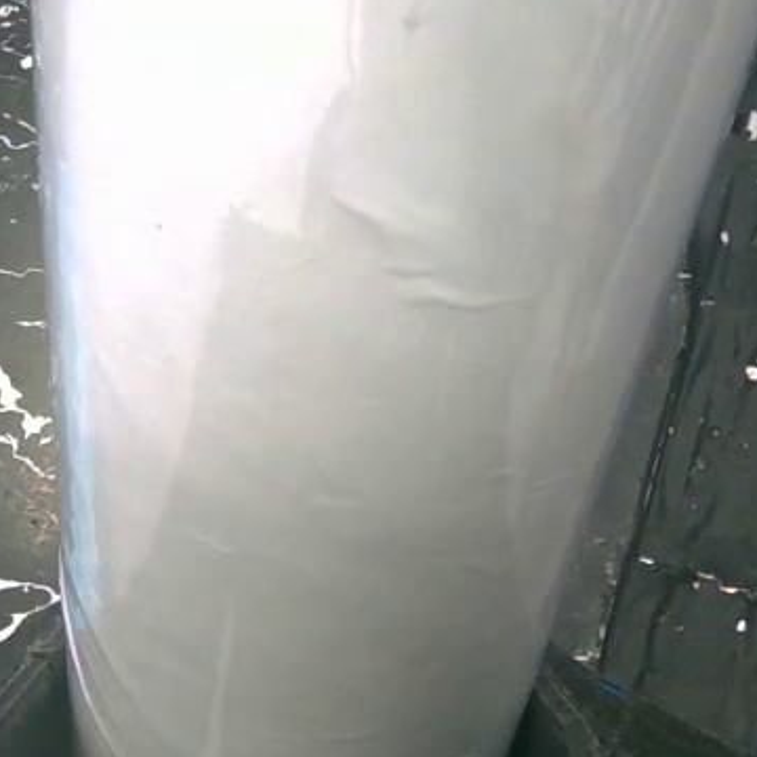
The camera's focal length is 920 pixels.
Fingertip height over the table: 7 in.
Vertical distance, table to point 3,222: 0 in.
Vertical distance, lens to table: 13 in.
